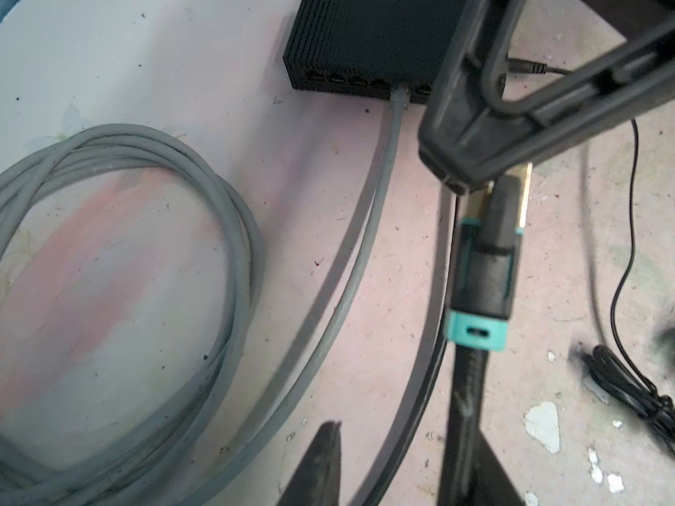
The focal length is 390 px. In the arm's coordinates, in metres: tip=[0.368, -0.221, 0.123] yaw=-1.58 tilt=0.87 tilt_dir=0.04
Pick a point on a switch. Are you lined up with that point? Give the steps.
Switch: at (371, 40)
Going straight down, the gripper lands at: (403, 410)
Offset right in the picture: about -0.017 m
Offset up in the picture: about 0.202 m
Picture right, in the arm's axes = (cos(yaw), sin(yaw)) = (cos(-1.58), sin(-1.58)) = (-0.009, -1.000)
Picture up, in the arm's axes = (-sin(yaw), cos(yaw)) = (1.000, -0.009)
Move = offset right * picture right + offset up * picture up = -0.017 * (-0.009, -1.000) + 0.202 * (1.000, -0.009) = (0.202, 0.015) m
New position = tip + move = (0.368, -0.221) + (0.202, 0.015) = (0.570, -0.206) m
Distance to move = sqrt(0.202^2 + 0.015^2) = 0.203 m
Lined up (within 0.02 m)? 0.203 >= 0.02, so no
